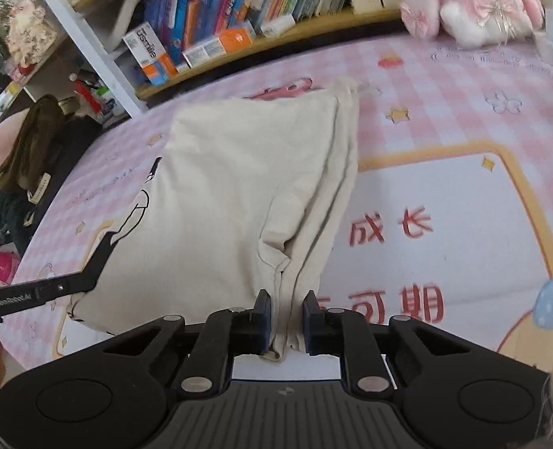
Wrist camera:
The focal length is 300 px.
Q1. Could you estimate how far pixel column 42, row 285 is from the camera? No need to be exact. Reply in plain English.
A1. Relative to the camera, pixel column 42, row 285 sits at a depth of 7 inches.

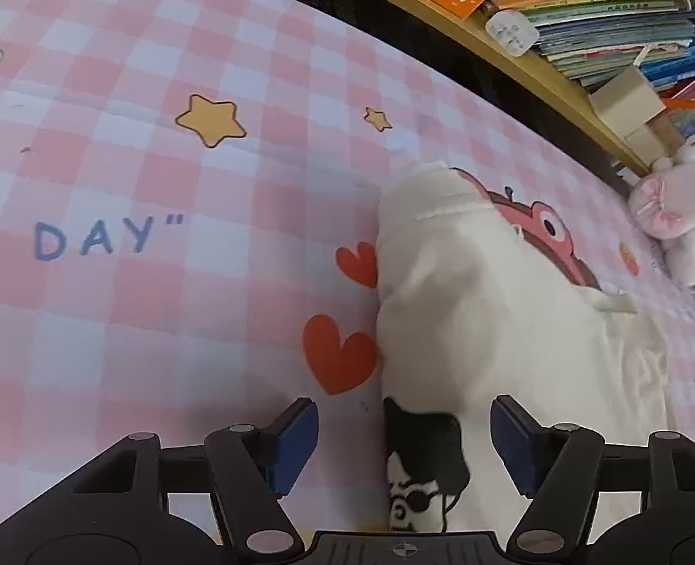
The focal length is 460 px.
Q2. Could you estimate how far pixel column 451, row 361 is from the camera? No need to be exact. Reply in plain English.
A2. Relative to the camera, pixel column 451, row 361 sits at a depth of 7 inches.

